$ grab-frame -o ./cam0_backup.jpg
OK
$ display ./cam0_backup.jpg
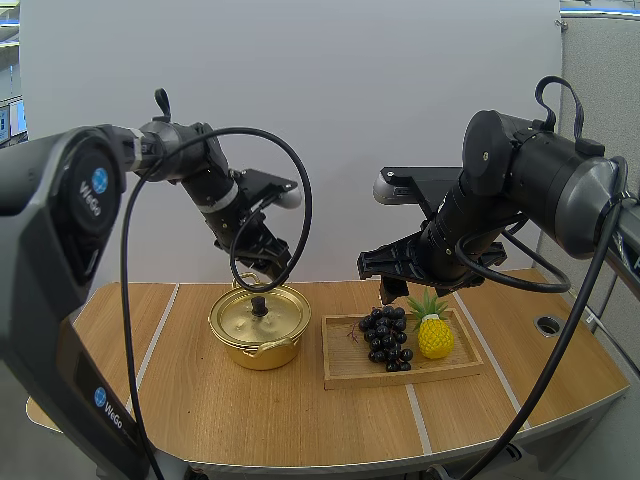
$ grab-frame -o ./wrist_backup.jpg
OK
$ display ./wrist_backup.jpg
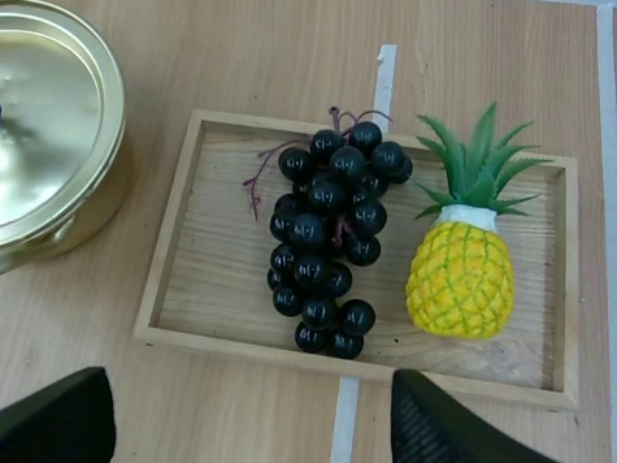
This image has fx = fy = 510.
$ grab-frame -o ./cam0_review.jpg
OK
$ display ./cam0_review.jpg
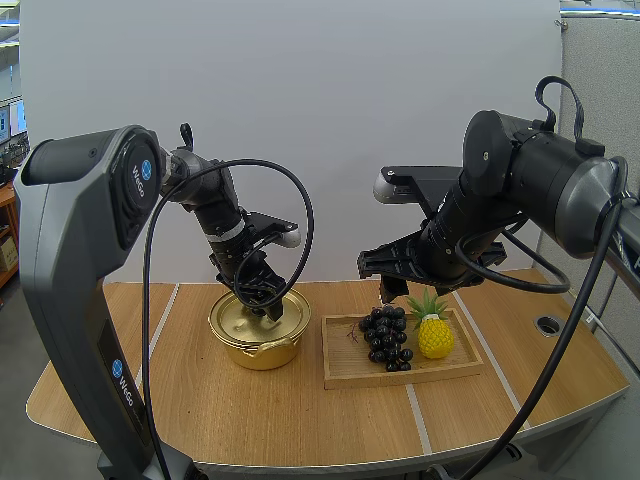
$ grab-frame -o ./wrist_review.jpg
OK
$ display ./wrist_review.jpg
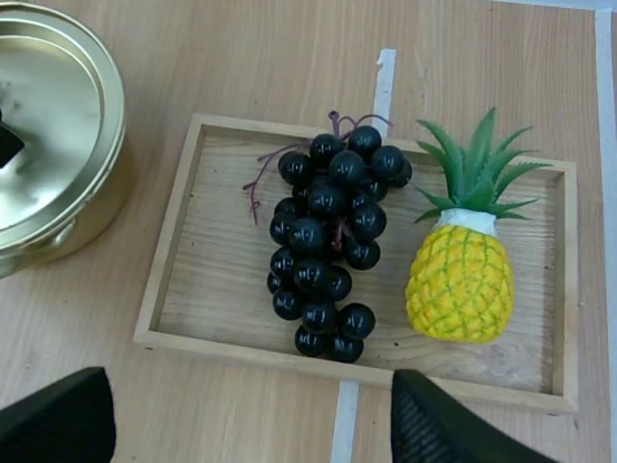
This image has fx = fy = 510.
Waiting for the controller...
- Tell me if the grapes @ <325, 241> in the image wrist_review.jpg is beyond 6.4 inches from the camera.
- Yes
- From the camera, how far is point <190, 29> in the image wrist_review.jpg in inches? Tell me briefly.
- Looks like 16.2 inches.
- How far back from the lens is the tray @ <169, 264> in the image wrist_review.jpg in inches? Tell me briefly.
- 12.9 inches from the camera.
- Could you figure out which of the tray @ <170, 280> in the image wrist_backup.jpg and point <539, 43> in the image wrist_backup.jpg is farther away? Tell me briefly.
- Point <539, 43> in the image wrist_backup.jpg is further.
